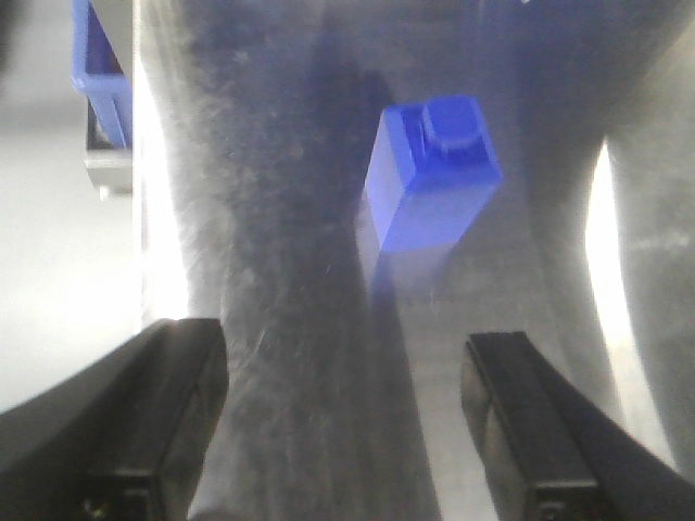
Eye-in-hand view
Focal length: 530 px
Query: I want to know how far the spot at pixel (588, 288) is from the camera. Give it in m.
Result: approximately 0.289 m
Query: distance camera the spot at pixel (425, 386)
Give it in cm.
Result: approximately 26.1 cm
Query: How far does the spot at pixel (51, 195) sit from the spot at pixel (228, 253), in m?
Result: approximately 0.945 m
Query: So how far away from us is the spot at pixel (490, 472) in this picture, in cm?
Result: approximately 9.4 cm
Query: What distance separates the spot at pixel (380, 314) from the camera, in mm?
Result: approximately 274 mm
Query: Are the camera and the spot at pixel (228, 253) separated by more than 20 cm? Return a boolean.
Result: true
